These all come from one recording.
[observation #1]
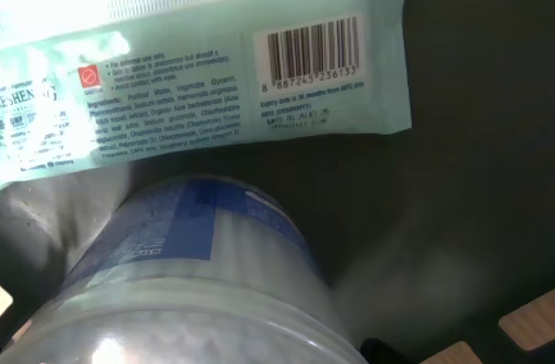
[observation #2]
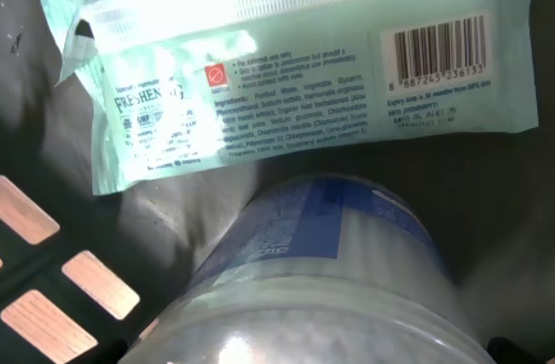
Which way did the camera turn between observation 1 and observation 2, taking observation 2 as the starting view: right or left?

right

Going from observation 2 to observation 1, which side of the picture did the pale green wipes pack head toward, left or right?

left

